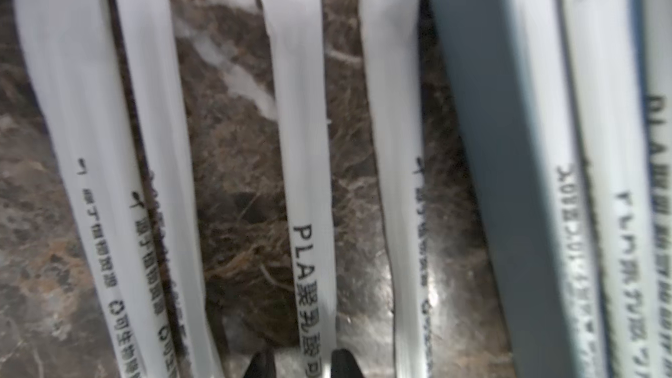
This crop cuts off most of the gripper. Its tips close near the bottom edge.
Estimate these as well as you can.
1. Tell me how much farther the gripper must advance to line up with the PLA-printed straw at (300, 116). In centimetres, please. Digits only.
2.0
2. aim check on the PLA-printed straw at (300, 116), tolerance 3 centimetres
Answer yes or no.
no
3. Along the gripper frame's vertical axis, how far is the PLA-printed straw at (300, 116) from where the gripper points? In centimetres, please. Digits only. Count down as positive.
-6.2
